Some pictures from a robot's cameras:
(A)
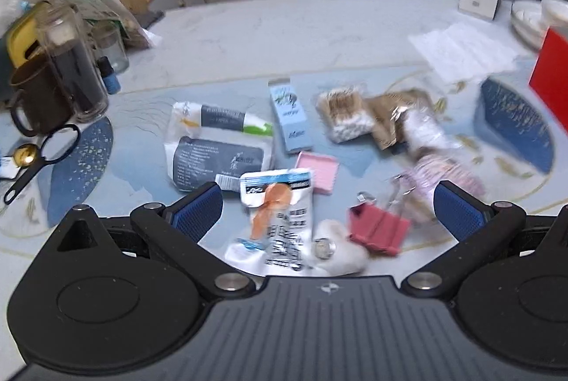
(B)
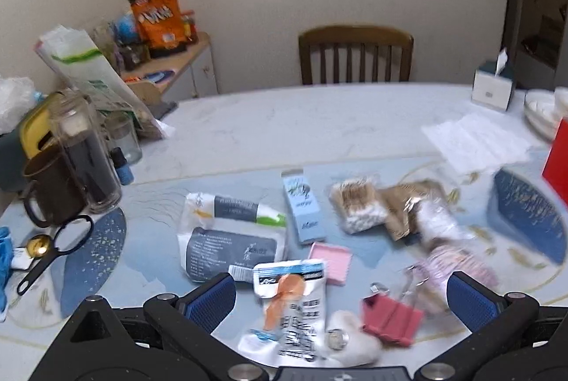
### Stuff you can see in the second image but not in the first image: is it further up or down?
up

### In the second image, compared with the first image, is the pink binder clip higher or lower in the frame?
lower

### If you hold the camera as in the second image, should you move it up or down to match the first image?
down

